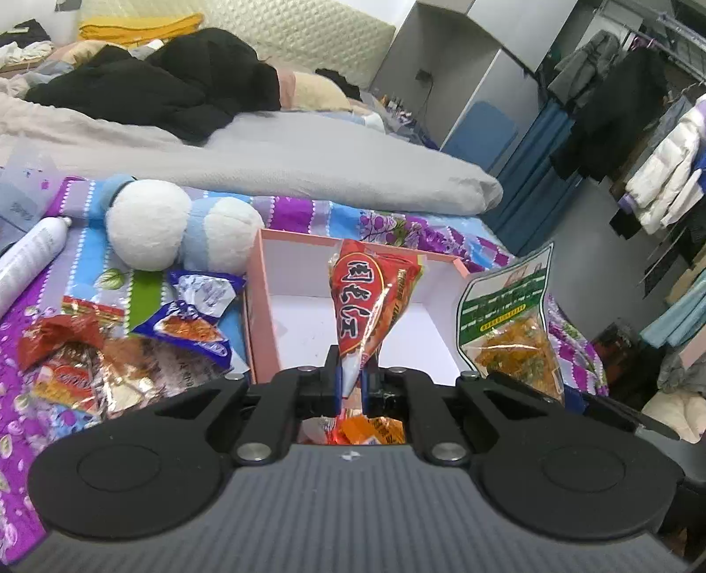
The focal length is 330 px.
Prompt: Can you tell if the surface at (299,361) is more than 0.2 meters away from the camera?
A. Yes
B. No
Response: A. Yes

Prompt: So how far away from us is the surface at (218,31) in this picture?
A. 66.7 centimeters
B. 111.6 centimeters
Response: A. 66.7 centimeters

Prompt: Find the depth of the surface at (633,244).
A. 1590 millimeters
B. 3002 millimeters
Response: A. 1590 millimeters

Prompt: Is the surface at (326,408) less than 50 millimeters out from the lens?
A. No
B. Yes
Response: A. No

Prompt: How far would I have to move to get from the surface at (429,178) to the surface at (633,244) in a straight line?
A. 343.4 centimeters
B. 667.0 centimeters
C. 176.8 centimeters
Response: C. 176.8 centimeters

